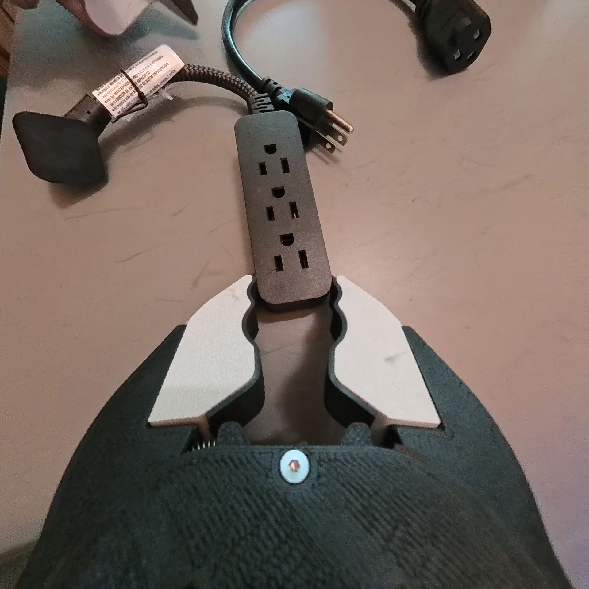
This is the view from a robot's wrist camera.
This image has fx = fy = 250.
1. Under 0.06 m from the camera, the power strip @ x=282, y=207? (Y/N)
N.
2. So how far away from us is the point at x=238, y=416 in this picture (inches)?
2.8
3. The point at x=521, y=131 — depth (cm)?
17.8
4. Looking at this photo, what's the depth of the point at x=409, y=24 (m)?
0.200
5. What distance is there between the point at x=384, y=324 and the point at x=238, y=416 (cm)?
6.0
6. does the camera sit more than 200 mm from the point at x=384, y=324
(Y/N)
N.
